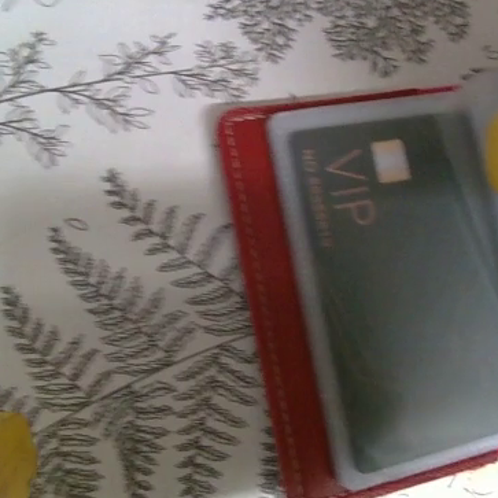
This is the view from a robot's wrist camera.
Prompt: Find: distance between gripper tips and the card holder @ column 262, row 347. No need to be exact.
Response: Estimated at 42mm.

